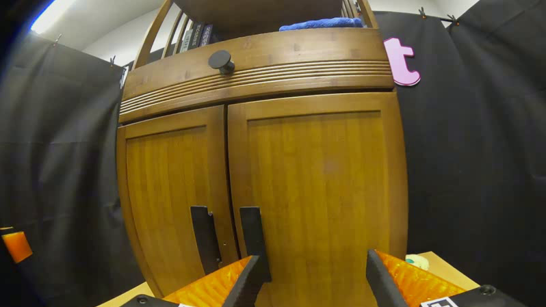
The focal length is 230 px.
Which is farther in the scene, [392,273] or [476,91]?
[476,91]

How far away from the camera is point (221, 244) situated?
349mm

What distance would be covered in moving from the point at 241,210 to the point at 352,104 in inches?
9.80

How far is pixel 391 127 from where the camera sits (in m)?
0.30

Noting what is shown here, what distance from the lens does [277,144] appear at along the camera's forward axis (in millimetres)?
340

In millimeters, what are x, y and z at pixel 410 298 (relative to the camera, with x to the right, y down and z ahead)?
(62, 79, 65)

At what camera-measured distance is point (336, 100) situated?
12.68 inches

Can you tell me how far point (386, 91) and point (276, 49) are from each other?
0.21 m

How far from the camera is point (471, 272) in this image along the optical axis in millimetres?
589

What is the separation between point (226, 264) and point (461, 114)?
1138 mm

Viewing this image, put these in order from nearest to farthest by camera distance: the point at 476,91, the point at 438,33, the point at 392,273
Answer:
1. the point at 392,273
2. the point at 476,91
3. the point at 438,33

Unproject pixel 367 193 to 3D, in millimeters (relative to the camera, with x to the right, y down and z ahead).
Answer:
(145, 71, 305)

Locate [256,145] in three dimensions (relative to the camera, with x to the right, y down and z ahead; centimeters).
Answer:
(-2.7, -1.4, 34.7)

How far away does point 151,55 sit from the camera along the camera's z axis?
1.16m

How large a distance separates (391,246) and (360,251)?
0.176ft

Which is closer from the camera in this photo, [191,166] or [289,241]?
[289,241]

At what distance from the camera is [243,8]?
2.193 ft

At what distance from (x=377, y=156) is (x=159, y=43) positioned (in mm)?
1550

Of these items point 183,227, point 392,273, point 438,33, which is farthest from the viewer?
point 438,33

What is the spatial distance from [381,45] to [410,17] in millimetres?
1012

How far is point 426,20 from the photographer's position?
796 millimetres

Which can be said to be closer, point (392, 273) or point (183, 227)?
point (392, 273)

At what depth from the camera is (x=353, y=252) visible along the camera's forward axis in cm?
30.4
